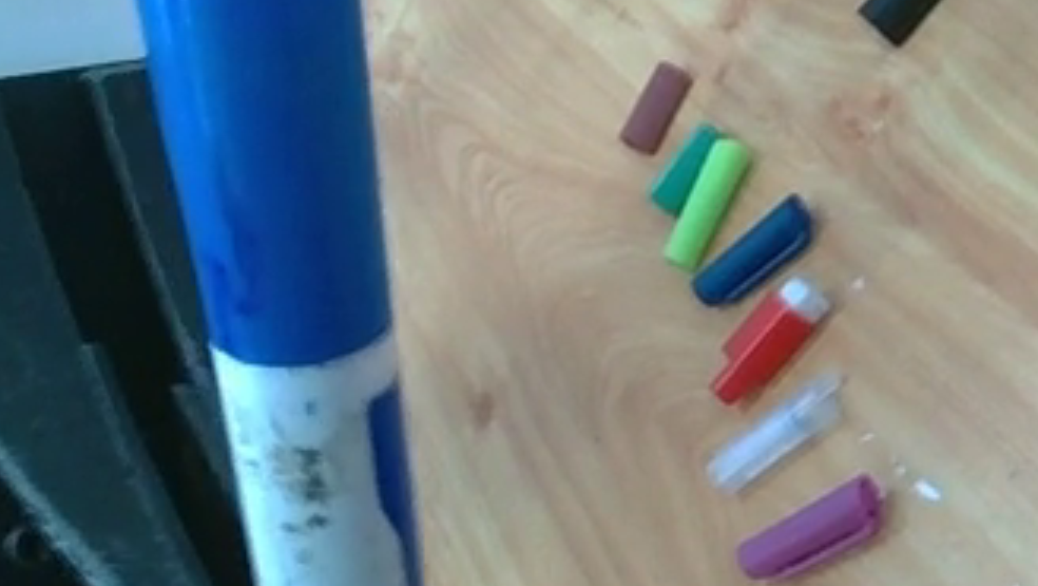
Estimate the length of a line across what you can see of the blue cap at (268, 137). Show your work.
Actual span ~ 1.4 cm
Endpoints: (170, 151), (370, 123)
Apparent span = sqrt((370 - 170)**2 + (151 - 123)**2) = 202 px
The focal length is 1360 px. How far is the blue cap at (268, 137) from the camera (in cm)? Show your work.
Distance = focal length * actual span / apparent span = 1360 * 1.4 / 202 = 9.4 cm
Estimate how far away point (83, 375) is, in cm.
17.0
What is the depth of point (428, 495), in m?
0.49
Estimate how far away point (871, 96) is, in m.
0.40
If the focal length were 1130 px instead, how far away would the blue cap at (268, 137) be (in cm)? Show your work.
Distance = focal length * actual span / apparent span = 1130 * 1.4 / 202 = 7.8 cm
